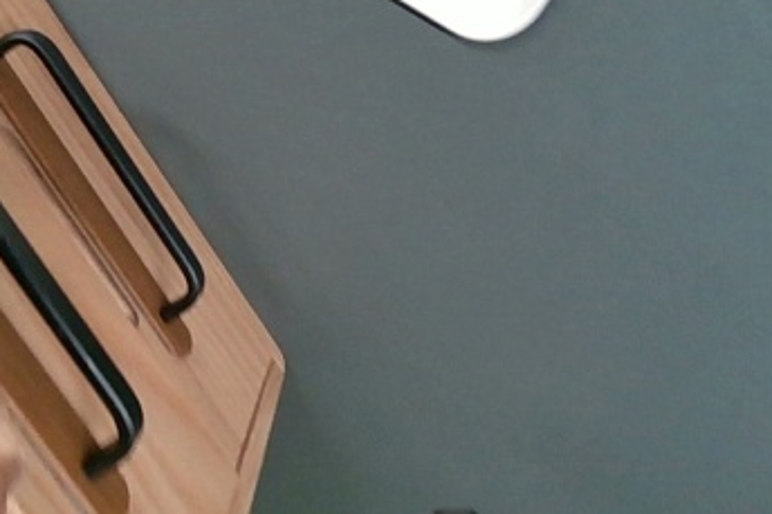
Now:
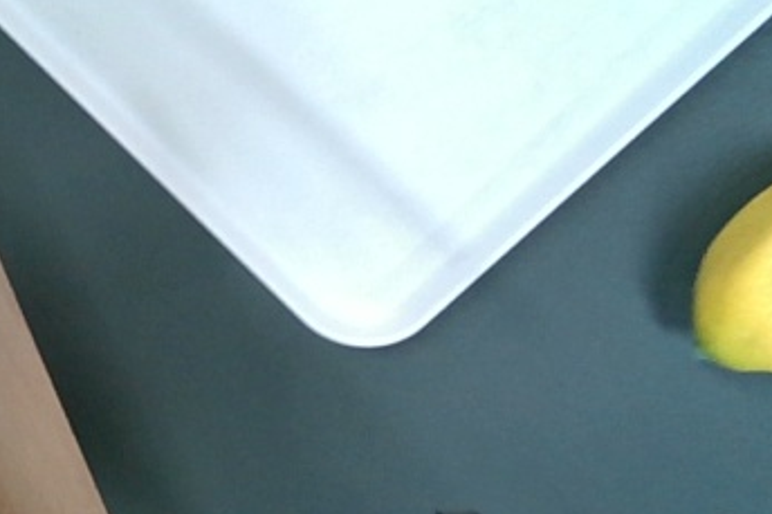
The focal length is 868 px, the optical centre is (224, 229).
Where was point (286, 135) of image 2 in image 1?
out of view
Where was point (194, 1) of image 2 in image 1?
out of view
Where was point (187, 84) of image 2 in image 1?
out of view
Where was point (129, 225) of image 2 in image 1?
[306, 5]
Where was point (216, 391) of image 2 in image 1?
[393, 114]
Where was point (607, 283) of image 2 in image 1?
out of view
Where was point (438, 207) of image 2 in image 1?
out of view
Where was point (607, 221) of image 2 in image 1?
out of view
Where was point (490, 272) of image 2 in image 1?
out of view
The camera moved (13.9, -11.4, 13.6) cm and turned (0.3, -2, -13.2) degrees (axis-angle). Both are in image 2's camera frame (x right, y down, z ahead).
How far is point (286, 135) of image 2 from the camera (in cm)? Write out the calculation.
In image 1: out of view, so can't triangulate
Estimated depth ≈ 35.2 cm
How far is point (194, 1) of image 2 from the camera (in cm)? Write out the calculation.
In image 1: out of view, so can't triangulate
Estimated depth ≈ 34.9 cm
